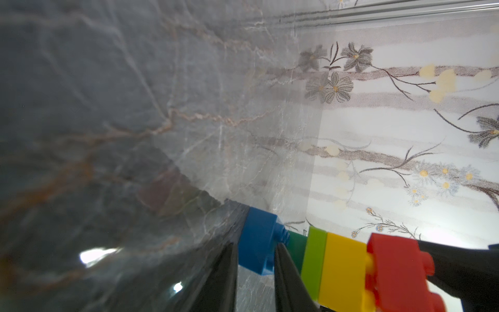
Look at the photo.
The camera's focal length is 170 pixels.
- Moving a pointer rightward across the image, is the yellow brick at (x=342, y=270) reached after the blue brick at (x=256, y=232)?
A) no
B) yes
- B) yes
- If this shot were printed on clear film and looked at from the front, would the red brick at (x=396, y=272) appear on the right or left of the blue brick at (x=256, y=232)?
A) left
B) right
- B) right
